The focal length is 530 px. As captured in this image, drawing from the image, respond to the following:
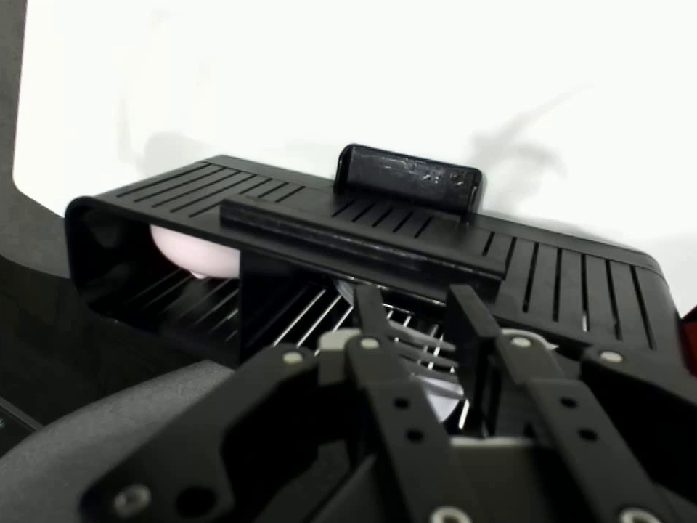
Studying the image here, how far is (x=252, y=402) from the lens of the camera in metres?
0.10

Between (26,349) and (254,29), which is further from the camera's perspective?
(26,349)

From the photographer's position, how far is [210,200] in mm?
249

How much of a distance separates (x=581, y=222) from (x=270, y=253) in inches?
6.25

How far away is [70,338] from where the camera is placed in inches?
58.45

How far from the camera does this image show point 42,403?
5.378ft

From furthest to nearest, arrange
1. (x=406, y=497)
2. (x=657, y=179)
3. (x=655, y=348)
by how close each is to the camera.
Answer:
(x=657, y=179) → (x=655, y=348) → (x=406, y=497)

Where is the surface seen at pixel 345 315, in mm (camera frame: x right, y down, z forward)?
(-2, 28, 277)

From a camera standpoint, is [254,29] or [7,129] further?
[7,129]

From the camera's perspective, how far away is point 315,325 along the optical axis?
268mm

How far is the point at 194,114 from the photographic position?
0.32 metres

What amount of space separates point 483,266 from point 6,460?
0.73 meters

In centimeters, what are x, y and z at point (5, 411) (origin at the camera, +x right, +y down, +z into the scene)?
(-116.3, 50.9, 173.2)

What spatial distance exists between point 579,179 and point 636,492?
21.3 centimetres

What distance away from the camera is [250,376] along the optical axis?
0.369ft

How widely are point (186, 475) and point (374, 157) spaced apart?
22.5cm

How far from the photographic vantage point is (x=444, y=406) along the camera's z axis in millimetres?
207

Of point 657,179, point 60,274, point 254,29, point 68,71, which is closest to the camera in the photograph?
point 657,179

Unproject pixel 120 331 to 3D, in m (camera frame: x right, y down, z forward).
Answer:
(-0.616, 0.190, 1.402)

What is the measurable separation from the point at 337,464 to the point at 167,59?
18.36 inches

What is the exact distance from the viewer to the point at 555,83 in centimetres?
25.4

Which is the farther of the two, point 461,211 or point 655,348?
point 461,211

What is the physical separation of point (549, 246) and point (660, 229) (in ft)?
0.18
